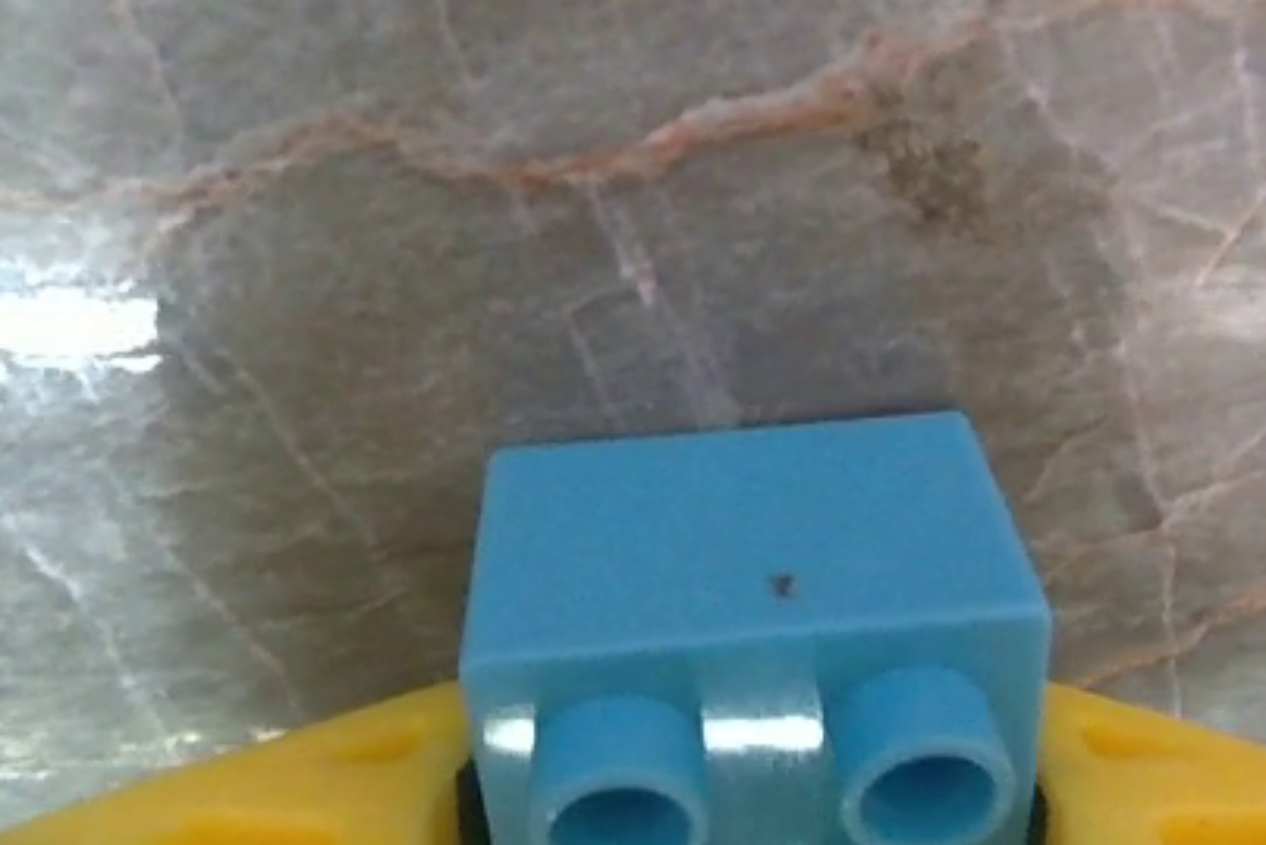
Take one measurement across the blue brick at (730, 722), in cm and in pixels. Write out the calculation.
Actual size ~ 3.2 cm
Opposite edges: (472, 722), (1038, 722)
Size in pixels = 1038 - 472 = 566 px
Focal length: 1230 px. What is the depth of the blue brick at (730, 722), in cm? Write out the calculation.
Distance = focal length * actual size / size in pixels = 1230 * 3.2 / 566 = 7.0 cm
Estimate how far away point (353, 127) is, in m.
0.069
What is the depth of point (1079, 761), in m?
0.075
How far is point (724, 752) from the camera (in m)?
0.069
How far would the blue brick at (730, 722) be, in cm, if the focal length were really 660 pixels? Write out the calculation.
Distance = focal length * actual size / size in pixels = 660 * 3.2 / 566 = 3.7 cm
